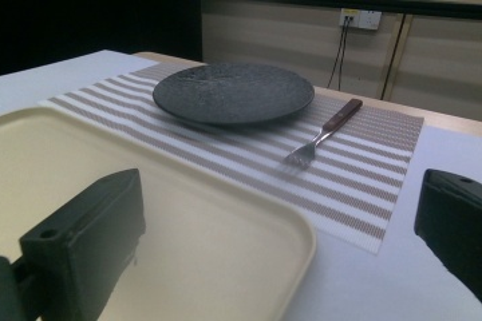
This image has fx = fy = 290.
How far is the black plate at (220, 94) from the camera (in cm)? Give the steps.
Real span ≈ 20.1 cm
Opposite edges: (153, 93), (313, 93)
Span in the image = 313 − 153 = 160 px
Distance = focal length × real span / span in the image = 290 × 20.1 / 160 = 36.4 cm
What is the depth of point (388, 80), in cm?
135.5
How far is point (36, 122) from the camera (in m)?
0.34
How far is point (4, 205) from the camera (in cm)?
22.4
